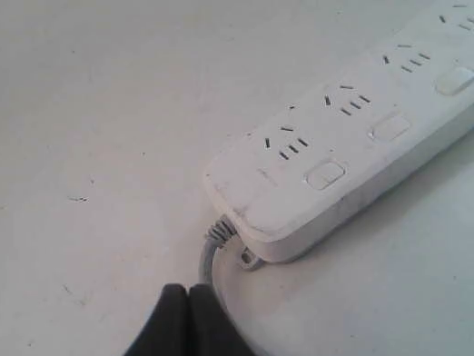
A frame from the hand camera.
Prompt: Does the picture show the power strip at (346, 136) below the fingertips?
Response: no

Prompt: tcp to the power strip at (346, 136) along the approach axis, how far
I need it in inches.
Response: roughly 4.7 in

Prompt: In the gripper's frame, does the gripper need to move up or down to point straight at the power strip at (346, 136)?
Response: up

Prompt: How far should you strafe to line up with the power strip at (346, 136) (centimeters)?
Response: 8.0 cm to the right

